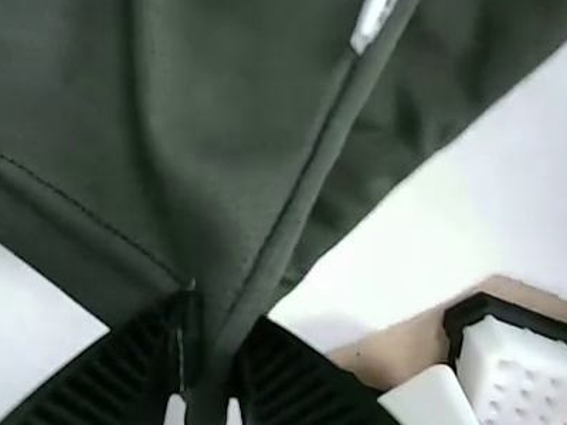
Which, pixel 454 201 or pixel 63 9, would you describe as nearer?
pixel 63 9

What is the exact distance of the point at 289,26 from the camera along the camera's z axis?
0.146m

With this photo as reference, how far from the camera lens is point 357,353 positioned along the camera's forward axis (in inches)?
8.71

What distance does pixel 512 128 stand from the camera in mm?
183

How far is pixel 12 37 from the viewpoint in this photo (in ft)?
0.468

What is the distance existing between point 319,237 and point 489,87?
0.061 meters

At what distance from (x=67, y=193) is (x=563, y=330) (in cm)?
17.0

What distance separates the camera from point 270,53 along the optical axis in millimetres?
148

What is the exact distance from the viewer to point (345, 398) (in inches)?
3.96

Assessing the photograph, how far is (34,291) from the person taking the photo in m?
0.183

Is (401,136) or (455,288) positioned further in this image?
(455,288)

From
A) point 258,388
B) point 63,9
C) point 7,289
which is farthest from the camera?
point 7,289

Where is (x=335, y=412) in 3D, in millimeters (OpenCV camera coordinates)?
(8, 30, 97)

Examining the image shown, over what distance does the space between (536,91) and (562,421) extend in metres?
0.117

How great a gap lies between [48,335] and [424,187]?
121 millimetres

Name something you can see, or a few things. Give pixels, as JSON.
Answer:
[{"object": "cloth", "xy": [214, 136]}]

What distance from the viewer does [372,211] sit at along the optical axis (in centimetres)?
18.8

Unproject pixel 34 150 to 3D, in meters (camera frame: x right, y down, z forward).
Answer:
(-0.060, -0.015, 0.152)
